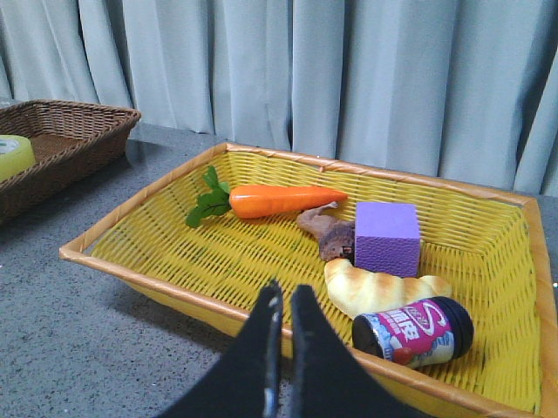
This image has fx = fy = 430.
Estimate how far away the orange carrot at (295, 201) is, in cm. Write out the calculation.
Physical size ≈ 12.3 cm
Endpoints: (229, 201), (332, 201)
Size in the image = 332 - 229 = 103 px
Distance = focal length * physical size / size in the image = 430 * 12.3 / 103 = 51.3 cm
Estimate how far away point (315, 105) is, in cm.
67.8
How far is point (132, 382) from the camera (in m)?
0.34
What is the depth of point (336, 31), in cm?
62.9
